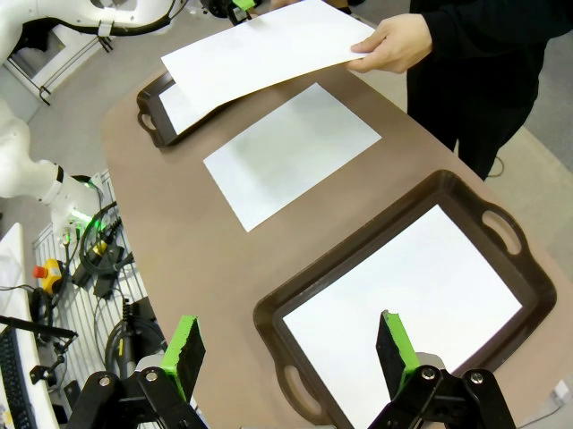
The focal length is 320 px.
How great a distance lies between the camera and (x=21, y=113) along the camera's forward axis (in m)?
2.86

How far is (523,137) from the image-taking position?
1379mm

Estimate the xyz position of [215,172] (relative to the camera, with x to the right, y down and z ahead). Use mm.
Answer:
(-144, -101, 630)

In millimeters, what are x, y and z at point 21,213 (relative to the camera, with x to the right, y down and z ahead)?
(-2466, -88, 2280)

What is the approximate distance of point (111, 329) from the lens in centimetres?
71.5

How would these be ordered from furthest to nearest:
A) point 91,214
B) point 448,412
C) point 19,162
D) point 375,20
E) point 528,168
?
point 375,20, point 528,168, point 91,214, point 19,162, point 448,412

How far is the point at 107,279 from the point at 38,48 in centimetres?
368.7

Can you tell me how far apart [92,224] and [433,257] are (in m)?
0.85

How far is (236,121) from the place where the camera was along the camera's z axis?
0.67m

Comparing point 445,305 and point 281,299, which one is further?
point 281,299

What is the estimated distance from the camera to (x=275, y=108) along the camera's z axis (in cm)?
65.8

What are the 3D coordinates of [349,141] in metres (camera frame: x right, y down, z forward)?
(0.113, -0.148, 0.574)

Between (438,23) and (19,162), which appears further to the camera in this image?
(19,162)

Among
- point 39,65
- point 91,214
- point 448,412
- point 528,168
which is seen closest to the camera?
point 448,412

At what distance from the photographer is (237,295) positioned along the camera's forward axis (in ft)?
1.69

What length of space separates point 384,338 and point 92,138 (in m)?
2.82

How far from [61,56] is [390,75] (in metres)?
3.71

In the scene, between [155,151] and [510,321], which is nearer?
[510,321]

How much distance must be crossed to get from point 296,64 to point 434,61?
405mm

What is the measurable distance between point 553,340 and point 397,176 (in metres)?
0.38

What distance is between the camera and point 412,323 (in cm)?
41.9

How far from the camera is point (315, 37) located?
428 mm

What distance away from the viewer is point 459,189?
461 mm
